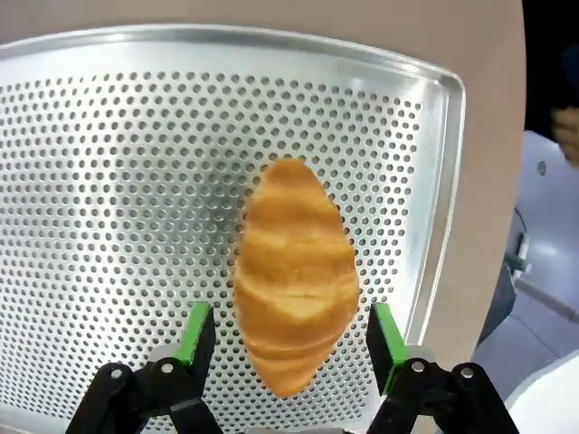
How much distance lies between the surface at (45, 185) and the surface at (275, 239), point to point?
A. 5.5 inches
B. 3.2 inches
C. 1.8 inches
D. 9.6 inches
A
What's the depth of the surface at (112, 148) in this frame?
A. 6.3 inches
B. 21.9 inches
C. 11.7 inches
A
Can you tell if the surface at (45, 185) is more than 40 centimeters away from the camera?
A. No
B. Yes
A
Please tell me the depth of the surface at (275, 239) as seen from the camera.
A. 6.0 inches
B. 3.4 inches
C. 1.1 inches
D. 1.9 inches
A
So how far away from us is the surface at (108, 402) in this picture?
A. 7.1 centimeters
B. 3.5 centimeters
A
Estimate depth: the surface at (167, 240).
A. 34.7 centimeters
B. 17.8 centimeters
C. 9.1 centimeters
B
